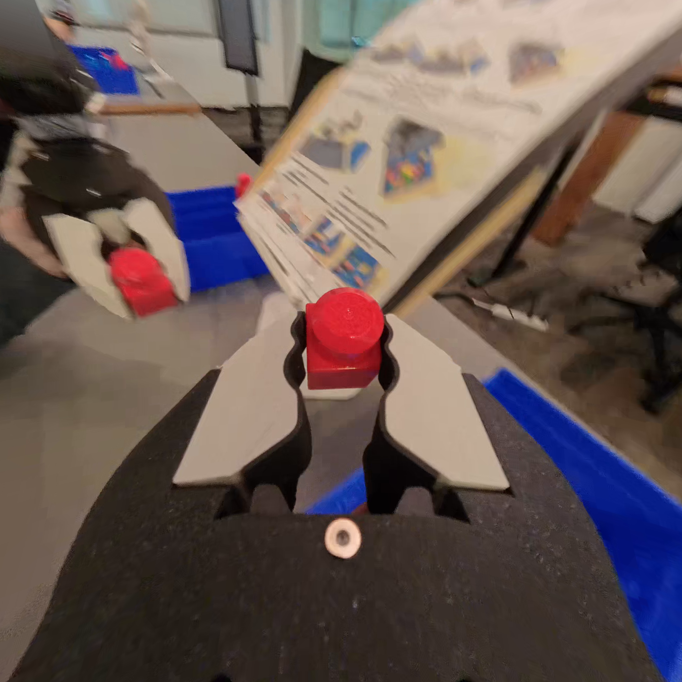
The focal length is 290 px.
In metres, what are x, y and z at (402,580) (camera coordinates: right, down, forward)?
(0.010, 0.037, 0.044)

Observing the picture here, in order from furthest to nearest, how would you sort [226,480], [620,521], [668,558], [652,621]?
[620,521] → [668,558] → [652,621] → [226,480]

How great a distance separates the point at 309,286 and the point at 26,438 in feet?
1.265

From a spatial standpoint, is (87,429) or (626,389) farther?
(626,389)

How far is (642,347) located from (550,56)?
2.057 metres

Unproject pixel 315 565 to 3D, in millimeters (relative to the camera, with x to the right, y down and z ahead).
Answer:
(-4, 36, 46)

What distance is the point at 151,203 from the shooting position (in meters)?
0.251

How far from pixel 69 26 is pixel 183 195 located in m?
1.708

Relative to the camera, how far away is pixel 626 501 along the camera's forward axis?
277 mm

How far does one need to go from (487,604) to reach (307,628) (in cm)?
2.6

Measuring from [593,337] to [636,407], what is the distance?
443mm

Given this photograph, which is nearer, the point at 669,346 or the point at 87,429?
the point at 87,429

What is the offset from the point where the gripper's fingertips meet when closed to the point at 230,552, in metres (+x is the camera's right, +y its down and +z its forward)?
(-0.019, 0.045, -0.096)

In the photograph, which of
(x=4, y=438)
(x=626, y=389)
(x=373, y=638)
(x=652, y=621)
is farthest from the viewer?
(x=626, y=389)

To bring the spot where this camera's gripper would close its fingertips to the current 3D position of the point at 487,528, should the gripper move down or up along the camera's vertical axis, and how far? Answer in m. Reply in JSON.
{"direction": "down", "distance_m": 0.046}

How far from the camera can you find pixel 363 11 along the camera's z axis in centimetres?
416.1

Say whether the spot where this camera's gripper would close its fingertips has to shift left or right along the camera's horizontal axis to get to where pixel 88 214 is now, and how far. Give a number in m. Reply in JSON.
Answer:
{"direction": "left", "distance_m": 0.211}

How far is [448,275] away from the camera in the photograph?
0.225 meters

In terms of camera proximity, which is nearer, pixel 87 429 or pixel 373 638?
pixel 373 638

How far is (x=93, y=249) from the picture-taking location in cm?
22.4

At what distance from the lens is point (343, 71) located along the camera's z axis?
35.9cm

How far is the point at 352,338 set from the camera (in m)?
0.102

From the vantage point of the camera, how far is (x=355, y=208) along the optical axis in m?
0.287

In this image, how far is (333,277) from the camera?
0.275m

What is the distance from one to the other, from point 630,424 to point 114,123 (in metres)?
2.677

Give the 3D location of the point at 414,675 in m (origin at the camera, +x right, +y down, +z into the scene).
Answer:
(0.009, 0.043, 0.036)

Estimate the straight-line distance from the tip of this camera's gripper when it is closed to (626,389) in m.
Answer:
1.875
